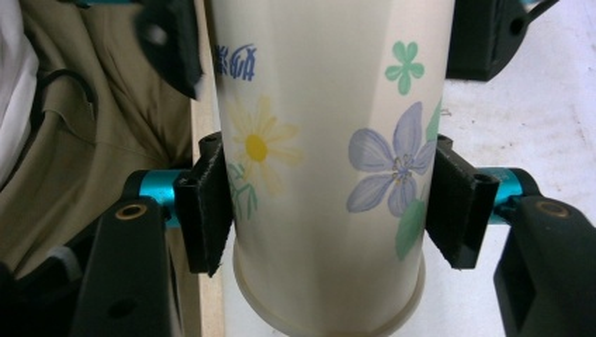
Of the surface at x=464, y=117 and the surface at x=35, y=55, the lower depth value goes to the surface at x=464, y=117.
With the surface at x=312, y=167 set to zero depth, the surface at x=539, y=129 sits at 0.149 m.
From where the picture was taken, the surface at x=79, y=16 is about 0.291 m away.
